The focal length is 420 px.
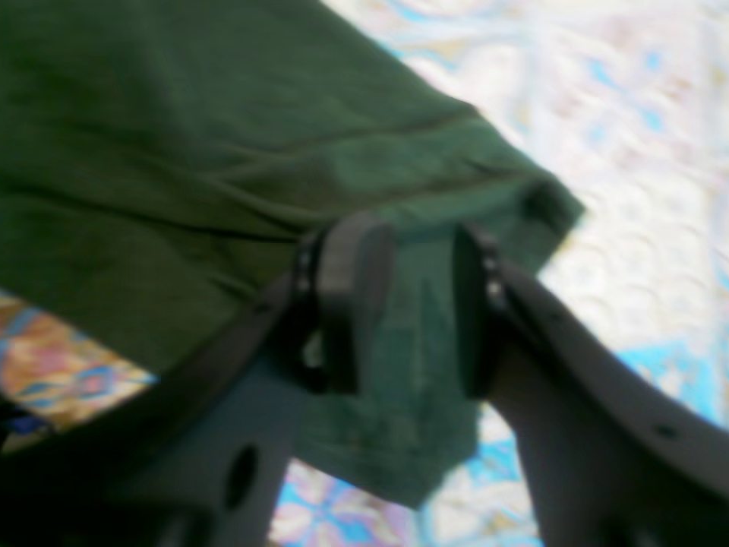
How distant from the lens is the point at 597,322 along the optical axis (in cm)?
20.9

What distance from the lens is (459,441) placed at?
208mm

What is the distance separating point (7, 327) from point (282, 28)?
176mm

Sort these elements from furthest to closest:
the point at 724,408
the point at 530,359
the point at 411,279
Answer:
the point at 724,408 → the point at 411,279 → the point at 530,359

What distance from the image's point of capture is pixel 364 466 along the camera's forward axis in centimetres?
20.3

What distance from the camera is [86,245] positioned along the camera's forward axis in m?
0.190

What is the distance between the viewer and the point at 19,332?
0.192 m

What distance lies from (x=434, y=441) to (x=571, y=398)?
157 mm

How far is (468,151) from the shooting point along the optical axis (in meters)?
0.189

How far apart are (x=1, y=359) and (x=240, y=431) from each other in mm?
183

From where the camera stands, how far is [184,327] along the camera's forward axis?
0.196m

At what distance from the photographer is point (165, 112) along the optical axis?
7.39 inches

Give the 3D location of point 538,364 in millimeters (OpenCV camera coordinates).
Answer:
(31, 16, 71)

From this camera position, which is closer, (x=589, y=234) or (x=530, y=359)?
(x=530, y=359)

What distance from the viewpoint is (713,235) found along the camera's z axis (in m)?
0.209

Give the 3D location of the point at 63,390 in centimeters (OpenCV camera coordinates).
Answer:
(-13.1, 5.2, 19.5)

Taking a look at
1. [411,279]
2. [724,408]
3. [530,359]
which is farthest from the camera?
[724,408]

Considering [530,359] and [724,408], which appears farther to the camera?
[724,408]

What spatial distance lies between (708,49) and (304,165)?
0.220m

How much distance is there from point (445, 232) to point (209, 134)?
11.2 centimetres

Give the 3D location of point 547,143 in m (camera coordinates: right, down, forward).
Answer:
(0.092, -0.065, 0.200)

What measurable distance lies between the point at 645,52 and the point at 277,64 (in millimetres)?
184
